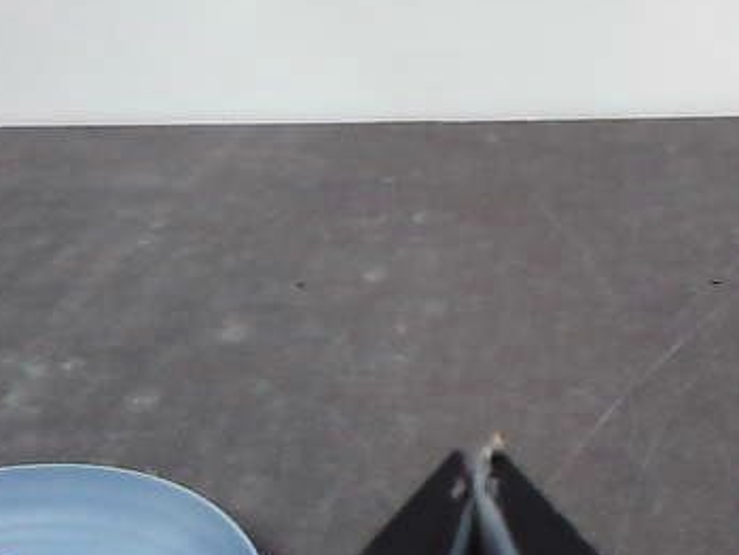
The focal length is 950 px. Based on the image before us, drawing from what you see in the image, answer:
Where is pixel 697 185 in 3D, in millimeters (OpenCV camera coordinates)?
(216, -61, 612)

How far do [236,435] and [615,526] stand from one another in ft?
0.538

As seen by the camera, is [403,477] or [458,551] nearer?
[458,551]

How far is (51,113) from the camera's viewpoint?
2.751ft

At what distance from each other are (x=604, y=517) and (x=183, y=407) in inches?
7.64

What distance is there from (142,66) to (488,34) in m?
0.282

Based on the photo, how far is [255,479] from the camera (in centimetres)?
38.3

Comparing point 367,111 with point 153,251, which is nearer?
point 153,251

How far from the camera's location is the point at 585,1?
2.353ft

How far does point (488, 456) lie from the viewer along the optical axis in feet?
1.220

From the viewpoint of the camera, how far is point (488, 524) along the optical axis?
0.105 metres

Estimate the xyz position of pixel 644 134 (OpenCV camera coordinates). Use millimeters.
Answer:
(208, -109, 708)

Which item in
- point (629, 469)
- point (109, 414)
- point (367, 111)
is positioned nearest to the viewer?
point (629, 469)

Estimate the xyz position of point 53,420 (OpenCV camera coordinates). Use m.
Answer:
(-0.136, 0.063, 0.436)

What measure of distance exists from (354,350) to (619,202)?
0.229 metres

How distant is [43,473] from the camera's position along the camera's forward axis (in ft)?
1.185

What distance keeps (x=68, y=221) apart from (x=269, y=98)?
223 mm

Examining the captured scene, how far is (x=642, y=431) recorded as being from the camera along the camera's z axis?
38.4 centimetres

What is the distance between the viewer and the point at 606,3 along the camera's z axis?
28.16 inches

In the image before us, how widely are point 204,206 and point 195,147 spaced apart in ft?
0.418

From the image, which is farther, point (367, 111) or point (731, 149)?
point (367, 111)

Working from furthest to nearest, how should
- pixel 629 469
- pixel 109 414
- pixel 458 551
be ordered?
pixel 109 414
pixel 629 469
pixel 458 551

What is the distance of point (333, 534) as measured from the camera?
351mm
